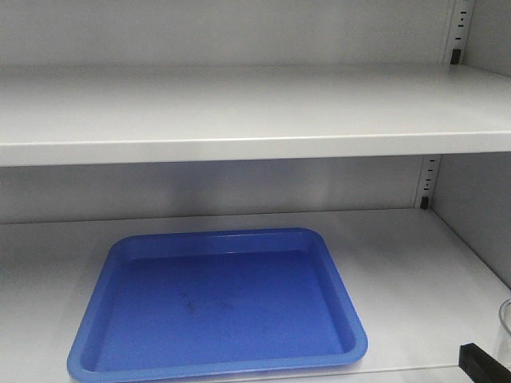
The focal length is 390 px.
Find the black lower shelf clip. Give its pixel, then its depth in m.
(425, 199), 0.783 m
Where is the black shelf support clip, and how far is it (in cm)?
(457, 53), 66.1 cm
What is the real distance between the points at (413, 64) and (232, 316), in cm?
51.1
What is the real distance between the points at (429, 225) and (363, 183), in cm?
14.2
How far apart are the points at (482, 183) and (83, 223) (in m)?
0.693
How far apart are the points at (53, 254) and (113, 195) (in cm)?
14.8
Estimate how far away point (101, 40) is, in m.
0.617
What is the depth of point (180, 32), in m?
0.623
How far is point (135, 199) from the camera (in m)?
0.738
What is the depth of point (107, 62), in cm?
63.5
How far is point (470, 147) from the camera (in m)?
0.343
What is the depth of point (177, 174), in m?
0.724
